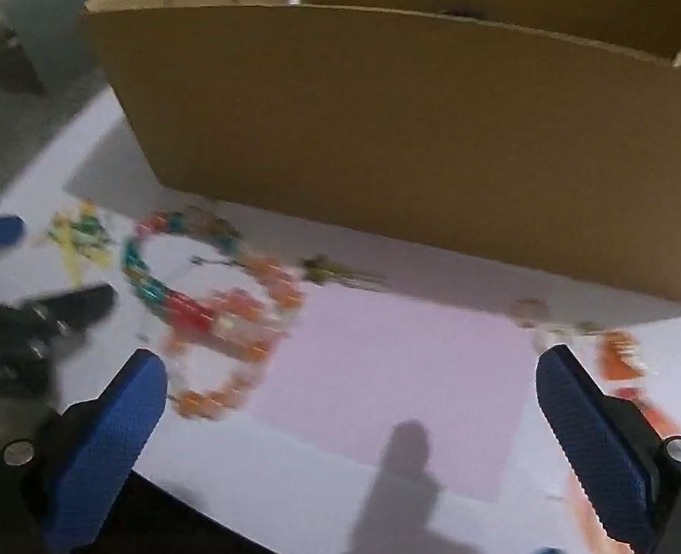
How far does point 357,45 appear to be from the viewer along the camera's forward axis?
134 millimetres

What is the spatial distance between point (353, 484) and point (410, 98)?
13.8 centimetres

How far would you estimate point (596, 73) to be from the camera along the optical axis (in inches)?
4.35

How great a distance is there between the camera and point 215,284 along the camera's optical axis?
0.710ft

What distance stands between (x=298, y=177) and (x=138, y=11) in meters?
0.100

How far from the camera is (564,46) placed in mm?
108

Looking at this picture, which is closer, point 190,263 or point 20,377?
point 20,377

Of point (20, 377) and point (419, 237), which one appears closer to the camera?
point (20, 377)

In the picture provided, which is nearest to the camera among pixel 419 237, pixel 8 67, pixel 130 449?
pixel 130 449

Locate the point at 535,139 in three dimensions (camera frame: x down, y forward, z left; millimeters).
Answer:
(-45, 141, -65)

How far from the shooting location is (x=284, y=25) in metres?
0.135

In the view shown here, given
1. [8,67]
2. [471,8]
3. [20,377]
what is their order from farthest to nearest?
[8,67]
[471,8]
[20,377]

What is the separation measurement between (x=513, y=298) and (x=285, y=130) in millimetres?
119

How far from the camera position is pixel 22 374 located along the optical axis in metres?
0.160

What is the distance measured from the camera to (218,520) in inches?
6.22

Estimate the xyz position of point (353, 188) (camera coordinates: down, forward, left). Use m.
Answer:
(-0.038, 0.197, -0.005)

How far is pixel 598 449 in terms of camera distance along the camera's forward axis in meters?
0.077

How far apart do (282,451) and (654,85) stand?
0.179 meters

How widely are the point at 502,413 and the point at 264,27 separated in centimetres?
16.4

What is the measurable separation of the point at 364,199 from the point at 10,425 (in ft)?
0.590

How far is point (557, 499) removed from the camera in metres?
0.145

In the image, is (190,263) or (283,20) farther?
(190,263)

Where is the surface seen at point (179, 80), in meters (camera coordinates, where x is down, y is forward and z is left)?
(-0.080, 0.173, 0.067)
